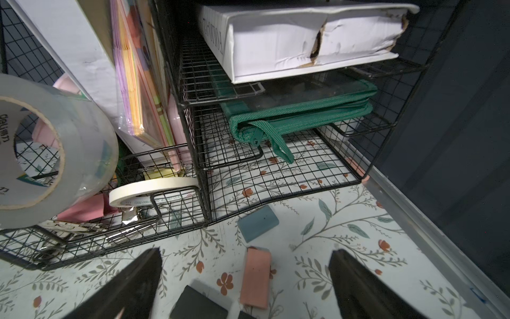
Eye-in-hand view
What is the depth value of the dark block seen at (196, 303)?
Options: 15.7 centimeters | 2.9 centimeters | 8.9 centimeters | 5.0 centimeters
15.7 centimeters
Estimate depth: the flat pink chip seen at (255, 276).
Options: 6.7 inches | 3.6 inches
6.7 inches
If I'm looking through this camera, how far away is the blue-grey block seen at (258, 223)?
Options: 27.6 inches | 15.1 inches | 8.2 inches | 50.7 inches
8.2 inches
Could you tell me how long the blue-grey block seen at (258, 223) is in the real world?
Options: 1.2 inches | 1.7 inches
1.7 inches
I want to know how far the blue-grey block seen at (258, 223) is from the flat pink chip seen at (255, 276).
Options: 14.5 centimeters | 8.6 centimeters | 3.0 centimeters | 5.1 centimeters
5.1 centimeters
